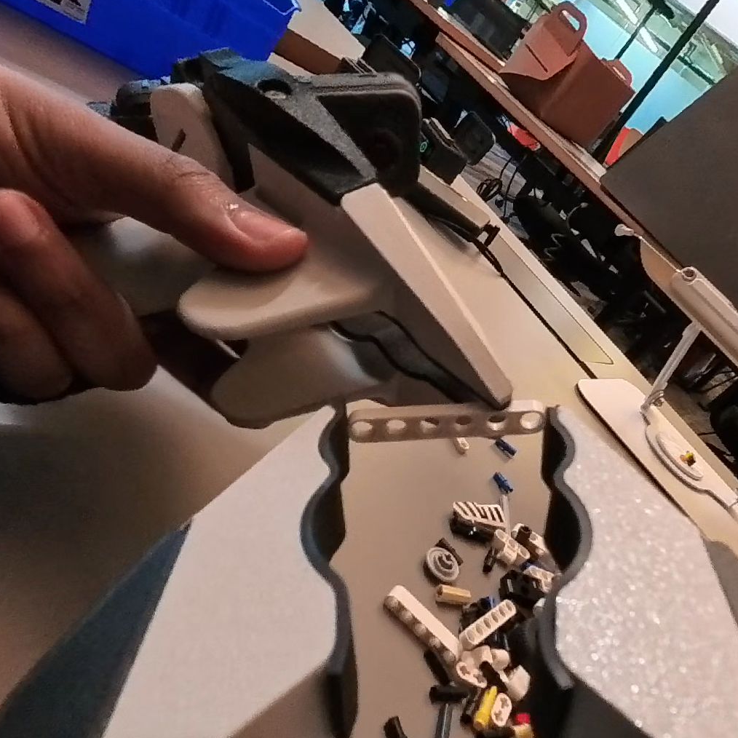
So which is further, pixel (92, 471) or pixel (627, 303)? Pixel (627, 303) is the farther one.
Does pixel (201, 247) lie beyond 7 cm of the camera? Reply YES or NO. YES.
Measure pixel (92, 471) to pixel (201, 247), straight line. Estimated: 10.5 cm.
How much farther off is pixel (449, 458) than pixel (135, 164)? 18.1 cm more distance.
